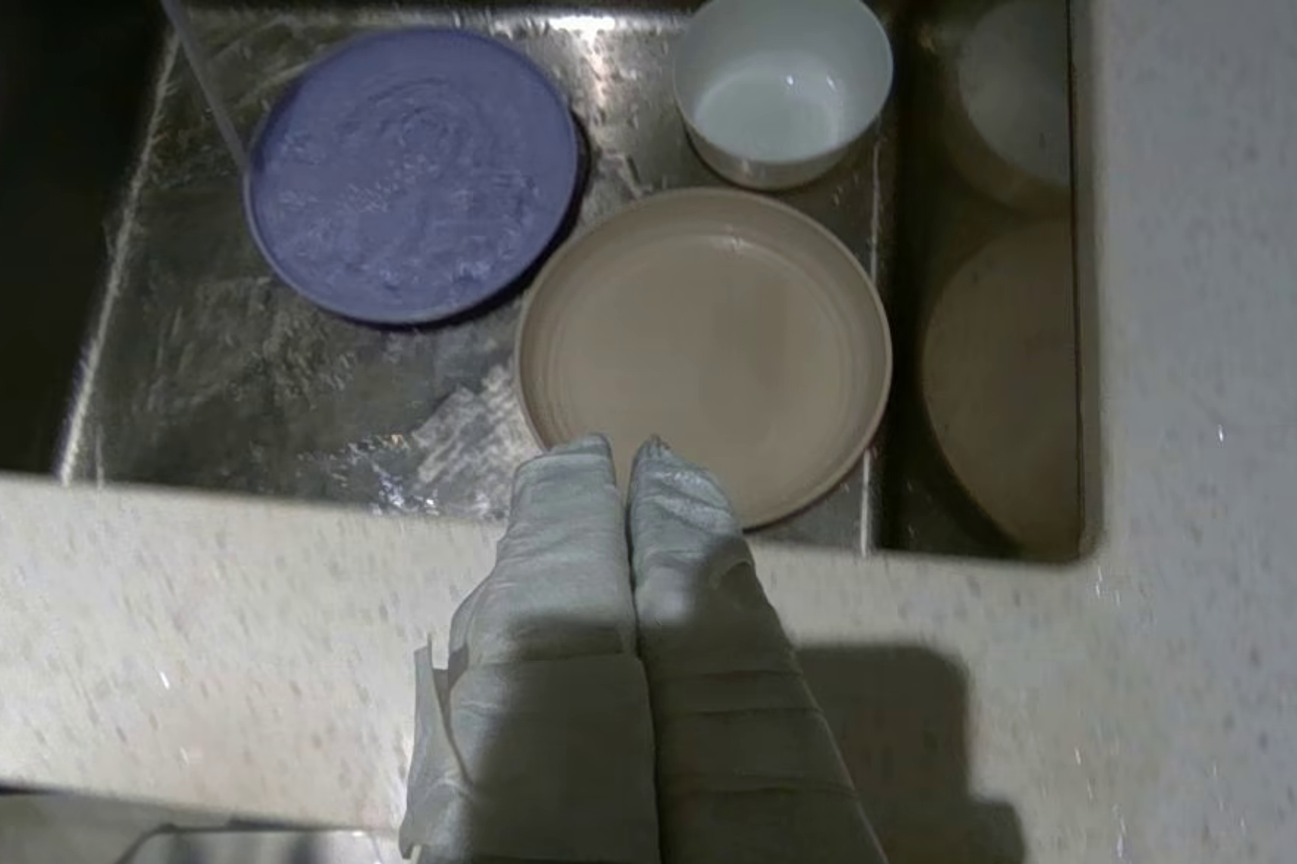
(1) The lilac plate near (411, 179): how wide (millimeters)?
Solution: ~198 millimeters
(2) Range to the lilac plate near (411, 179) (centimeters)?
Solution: ~56.3 centimeters
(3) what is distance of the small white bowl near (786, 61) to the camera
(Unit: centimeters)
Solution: ~56.2 centimeters
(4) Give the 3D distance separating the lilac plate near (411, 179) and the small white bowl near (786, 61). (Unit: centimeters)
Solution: ~23.4 centimeters
